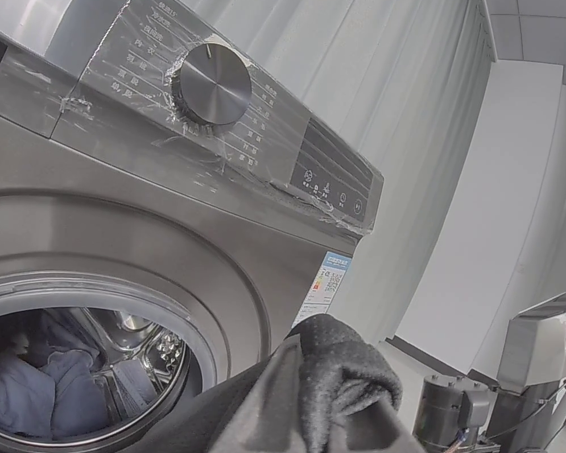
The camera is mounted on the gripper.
Looking at this photo, would you say the spot at 448,220 is nearer to the camera than the spot at 202,154? Answer: no
From where this photo was taken, how far away is the spot at 495,263? Reply in plain English. Answer: The range from the camera to the spot at 495,263 is 2.02 metres.
the camera and the spot at 512,278 less than 4 metres apart? Answer: yes
